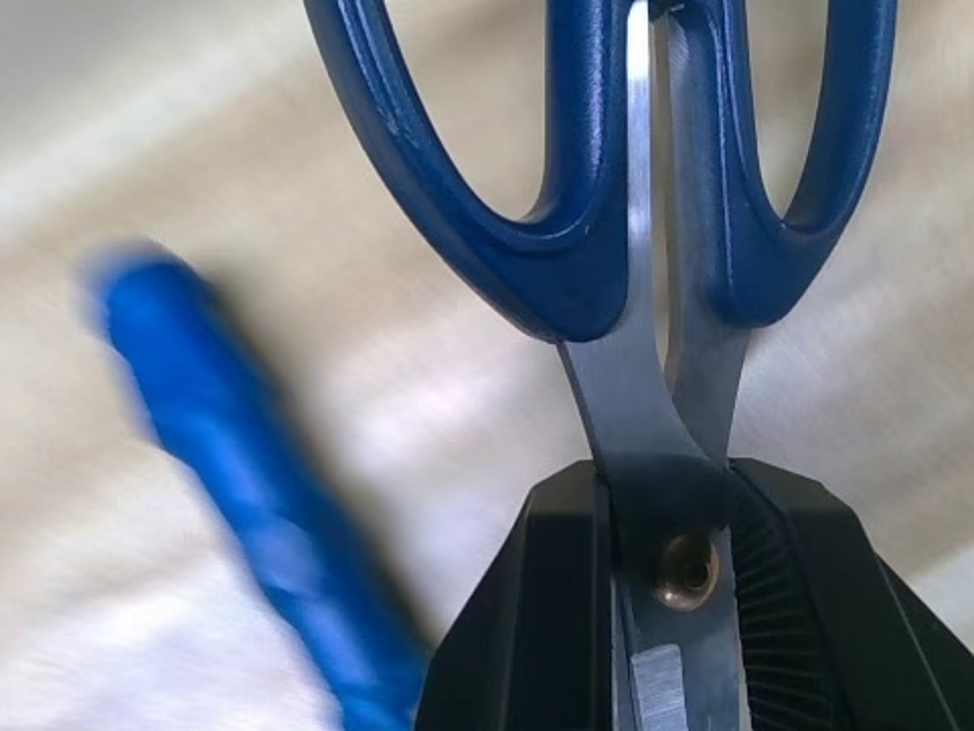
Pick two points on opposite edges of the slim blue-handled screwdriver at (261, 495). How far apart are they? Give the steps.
Actual span ~ 1.6 cm
Edges: (223, 520), (312, 463)
Span in pixels = sqrt((312 - 223)**2 + (520 - 463)**2) = 106 px
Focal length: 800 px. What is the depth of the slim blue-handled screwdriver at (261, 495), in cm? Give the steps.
Depth = focal length * actual span / span in pixels = 800 * 1.6 / 106 = 12.1 cm
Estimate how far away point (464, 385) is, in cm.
13.9
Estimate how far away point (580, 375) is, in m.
0.090
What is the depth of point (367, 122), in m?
0.070
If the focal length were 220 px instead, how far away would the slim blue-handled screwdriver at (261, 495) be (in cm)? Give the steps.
Depth = focal length * actual span / span in pixels = 220 * 1.6 / 106 = 3.3 cm
